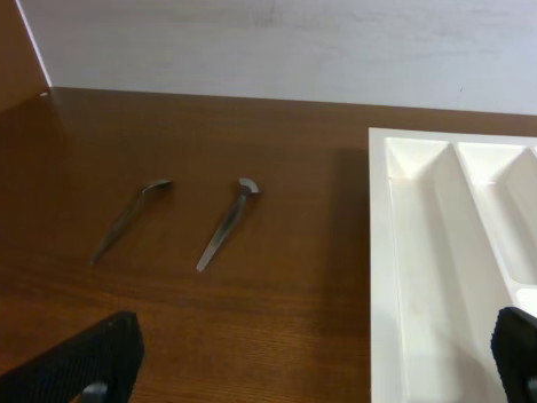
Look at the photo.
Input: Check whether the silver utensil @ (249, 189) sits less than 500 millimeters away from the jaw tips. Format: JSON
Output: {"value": true}
